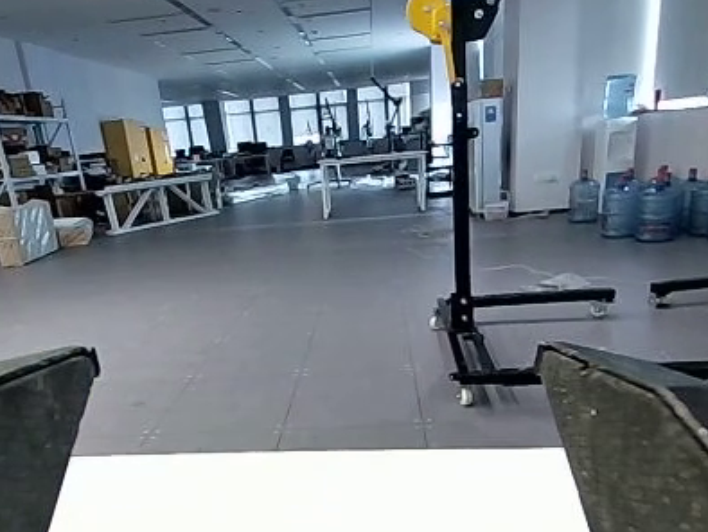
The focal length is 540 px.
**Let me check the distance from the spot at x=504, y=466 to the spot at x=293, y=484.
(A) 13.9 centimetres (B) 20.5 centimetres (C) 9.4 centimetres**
A

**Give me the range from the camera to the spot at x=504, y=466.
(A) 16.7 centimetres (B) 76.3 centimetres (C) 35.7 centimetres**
C

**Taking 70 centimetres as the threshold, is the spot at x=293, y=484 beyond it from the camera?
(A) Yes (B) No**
B

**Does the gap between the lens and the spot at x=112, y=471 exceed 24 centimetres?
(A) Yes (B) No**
A

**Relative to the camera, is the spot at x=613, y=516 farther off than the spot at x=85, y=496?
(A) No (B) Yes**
A

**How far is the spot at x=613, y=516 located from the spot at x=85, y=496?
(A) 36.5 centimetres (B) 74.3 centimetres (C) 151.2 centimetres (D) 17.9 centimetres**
A

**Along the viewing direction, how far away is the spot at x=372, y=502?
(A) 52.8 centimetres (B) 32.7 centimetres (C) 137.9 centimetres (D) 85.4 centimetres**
B

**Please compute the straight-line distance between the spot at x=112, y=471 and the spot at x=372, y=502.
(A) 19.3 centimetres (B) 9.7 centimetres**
A

